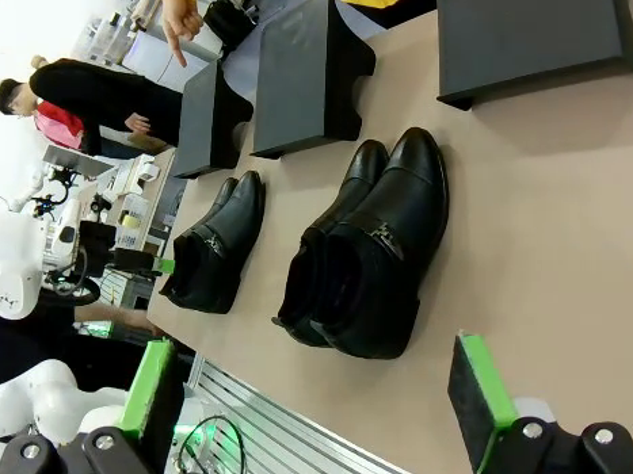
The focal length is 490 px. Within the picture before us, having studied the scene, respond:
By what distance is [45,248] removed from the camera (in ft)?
2.290

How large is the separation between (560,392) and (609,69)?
0.291 m

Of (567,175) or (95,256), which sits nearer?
(567,175)

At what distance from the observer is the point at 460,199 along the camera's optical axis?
0.522m

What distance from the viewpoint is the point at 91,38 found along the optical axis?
4254mm

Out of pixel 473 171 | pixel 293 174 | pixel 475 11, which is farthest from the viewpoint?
pixel 293 174

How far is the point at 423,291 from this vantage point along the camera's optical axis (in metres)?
0.523

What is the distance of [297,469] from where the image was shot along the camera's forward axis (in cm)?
78.5

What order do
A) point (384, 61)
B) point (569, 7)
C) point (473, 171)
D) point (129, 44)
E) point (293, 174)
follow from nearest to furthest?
point (569, 7)
point (473, 171)
point (384, 61)
point (293, 174)
point (129, 44)

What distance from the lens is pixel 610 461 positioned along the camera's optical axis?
0.080 meters

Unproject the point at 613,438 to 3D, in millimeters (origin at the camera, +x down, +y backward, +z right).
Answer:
(44, -87, 64)

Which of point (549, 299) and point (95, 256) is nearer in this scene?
point (549, 299)

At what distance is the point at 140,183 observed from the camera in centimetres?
228.5

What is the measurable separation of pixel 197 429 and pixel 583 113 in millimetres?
988

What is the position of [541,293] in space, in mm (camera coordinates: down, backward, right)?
(52, -409, 202)

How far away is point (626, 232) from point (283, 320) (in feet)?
1.197

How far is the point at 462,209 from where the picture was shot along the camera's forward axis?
514 mm

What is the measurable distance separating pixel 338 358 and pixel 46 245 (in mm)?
484

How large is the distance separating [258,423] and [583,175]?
2.471ft

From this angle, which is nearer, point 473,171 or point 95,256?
point 473,171

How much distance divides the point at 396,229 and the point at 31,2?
16.875 feet

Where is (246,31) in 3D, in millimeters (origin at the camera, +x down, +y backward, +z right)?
(-1717, -3846, -584)

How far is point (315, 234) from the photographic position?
553mm
